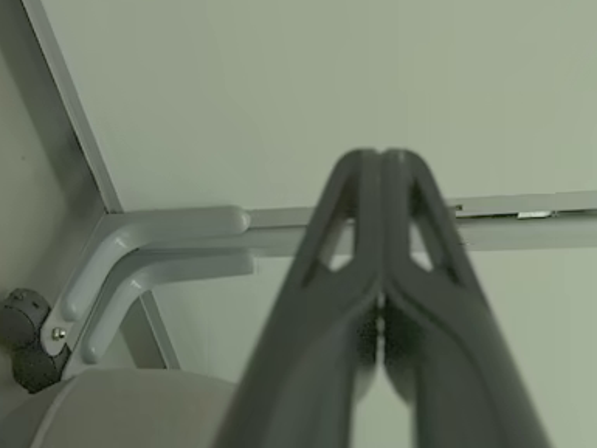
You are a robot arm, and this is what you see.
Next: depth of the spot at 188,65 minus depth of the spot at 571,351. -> -8.5 inches
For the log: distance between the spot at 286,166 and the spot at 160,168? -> 6.0 inches
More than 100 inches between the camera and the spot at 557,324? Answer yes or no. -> no
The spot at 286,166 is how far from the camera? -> 35.4 inches
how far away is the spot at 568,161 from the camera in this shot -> 33.1 inches
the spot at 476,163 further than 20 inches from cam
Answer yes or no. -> yes
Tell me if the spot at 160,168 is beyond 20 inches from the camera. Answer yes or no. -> yes
